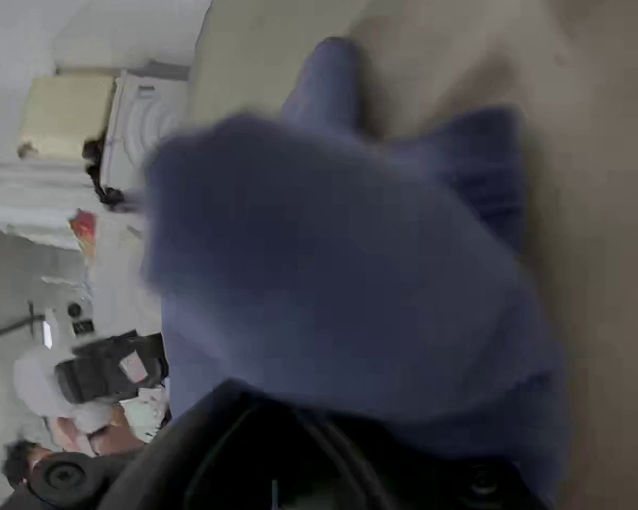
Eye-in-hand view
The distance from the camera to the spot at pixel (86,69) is 103.7 centimeters.
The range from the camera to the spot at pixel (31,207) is 142.0 centimeters.
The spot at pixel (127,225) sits 103.0 centimeters from the camera.
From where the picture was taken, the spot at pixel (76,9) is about 64.7 centimeters away.
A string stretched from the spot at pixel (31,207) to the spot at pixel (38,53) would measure 111.7 centimeters.
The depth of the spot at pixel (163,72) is 122.1 centimeters.
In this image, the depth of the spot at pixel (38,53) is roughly 78.6 centimeters.
